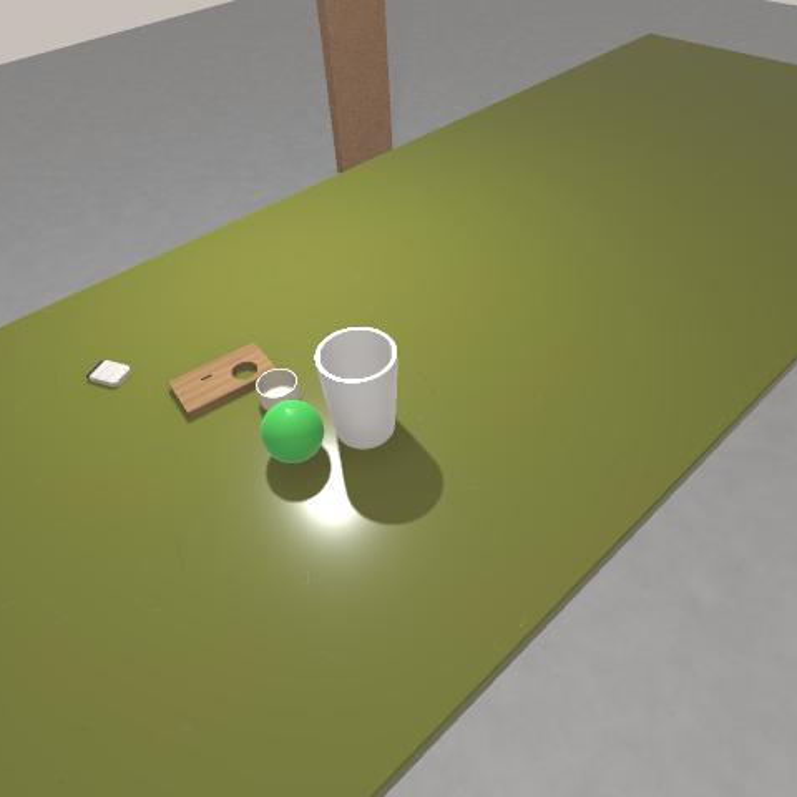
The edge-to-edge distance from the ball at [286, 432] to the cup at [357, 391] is 0.4 in.
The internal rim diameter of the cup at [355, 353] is 2.9 in.
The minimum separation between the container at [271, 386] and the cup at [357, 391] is 2.1 in.
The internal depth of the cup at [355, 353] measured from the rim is 4.1 in.
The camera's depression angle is 46 degrees.
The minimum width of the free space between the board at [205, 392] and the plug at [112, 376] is 2.6 in.
